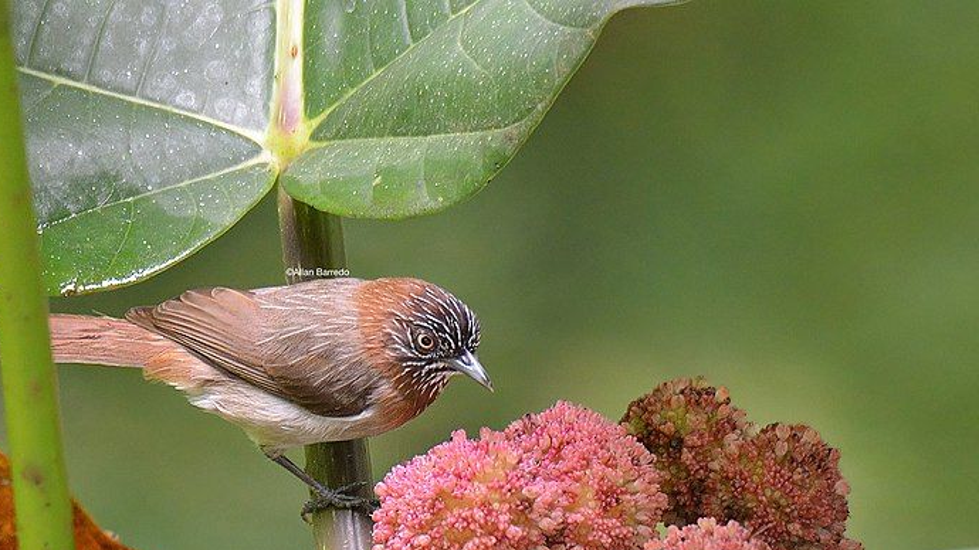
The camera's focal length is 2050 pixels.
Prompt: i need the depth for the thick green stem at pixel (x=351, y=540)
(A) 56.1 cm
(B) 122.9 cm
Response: A

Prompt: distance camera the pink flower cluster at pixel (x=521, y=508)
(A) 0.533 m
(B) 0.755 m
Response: A

